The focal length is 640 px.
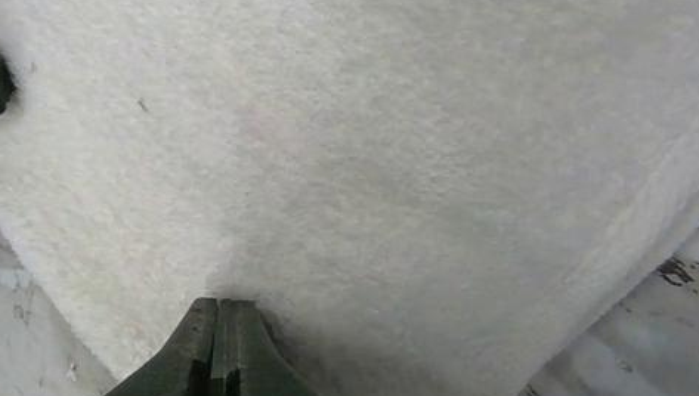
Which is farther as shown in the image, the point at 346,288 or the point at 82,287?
the point at 82,287

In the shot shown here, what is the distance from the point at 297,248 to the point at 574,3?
0.065 meters

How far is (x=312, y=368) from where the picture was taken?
0.133m

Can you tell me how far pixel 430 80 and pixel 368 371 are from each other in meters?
0.058

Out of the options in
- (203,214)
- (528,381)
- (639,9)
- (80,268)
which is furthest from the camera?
(80,268)

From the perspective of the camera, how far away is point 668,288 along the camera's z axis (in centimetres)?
11.0

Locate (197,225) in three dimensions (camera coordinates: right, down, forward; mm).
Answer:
(-35, 6, 143)

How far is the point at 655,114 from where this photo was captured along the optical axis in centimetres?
9.9

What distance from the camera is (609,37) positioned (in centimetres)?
10.0

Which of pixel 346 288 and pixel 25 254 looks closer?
pixel 346 288

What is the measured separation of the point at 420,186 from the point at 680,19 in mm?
44

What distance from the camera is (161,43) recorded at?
13.8 cm

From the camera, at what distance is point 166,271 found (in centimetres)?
15.0

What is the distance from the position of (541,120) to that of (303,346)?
0.064 metres

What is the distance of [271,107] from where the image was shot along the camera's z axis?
12.7 centimetres

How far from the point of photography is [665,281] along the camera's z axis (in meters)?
0.109

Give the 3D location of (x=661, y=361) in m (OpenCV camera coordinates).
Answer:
(0.050, 0.027, 0.112)

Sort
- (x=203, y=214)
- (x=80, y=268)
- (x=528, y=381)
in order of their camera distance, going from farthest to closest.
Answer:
(x=80, y=268)
(x=203, y=214)
(x=528, y=381)

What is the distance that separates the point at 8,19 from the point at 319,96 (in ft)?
0.310

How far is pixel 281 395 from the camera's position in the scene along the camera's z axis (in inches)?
3.39

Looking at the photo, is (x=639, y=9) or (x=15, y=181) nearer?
(x=639, y=9)

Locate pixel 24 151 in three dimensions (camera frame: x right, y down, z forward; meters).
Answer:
(-0.089, -0.013, 0.166)

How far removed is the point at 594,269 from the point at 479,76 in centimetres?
3.6
